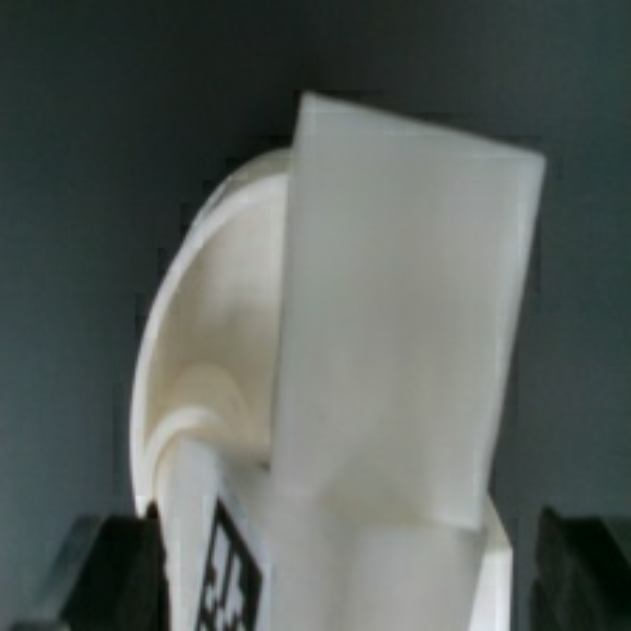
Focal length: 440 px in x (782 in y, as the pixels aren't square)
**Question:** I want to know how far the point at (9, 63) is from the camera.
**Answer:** 14.0 centimetres

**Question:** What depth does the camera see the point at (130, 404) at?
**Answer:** 16.4 centimetres

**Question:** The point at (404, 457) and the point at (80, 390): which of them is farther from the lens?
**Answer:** the point at (80, 390)

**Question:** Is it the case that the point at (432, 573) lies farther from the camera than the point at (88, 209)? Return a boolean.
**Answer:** false

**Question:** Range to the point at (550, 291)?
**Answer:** 16.9 centimetres

